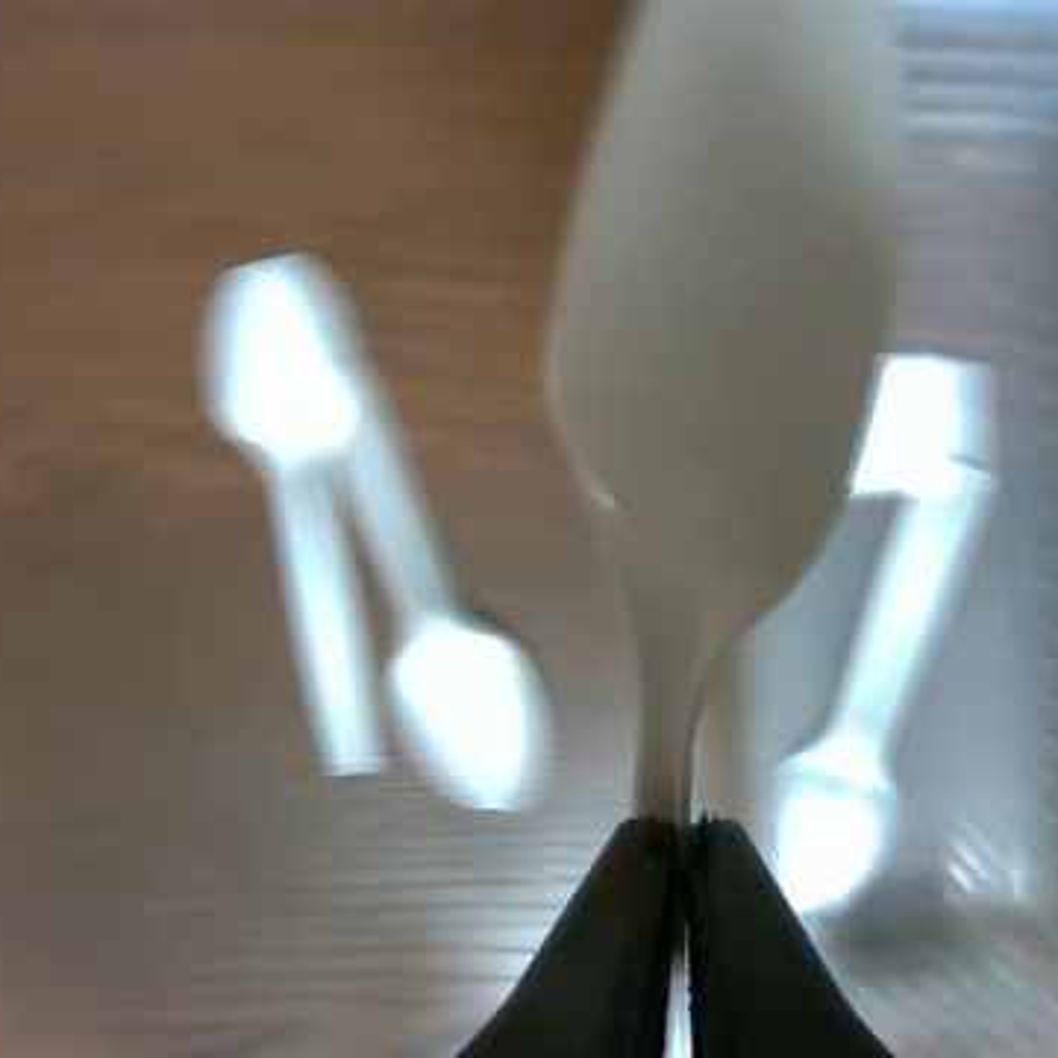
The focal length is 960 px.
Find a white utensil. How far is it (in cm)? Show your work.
Pixel: (280, 398)
Edges: (255, 264), (353, 772)
Size in the image = √((353 - 255)² + (772 - 264)²) = 517 px
Actual size ≈ 16.9 cm
Distance from the camera = focal length · actual size / size in the image = 960 · 16.9 / 517 = 31.4 cm
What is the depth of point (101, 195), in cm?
30.1
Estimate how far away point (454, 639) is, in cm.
31.9
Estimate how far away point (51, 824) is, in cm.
30.6
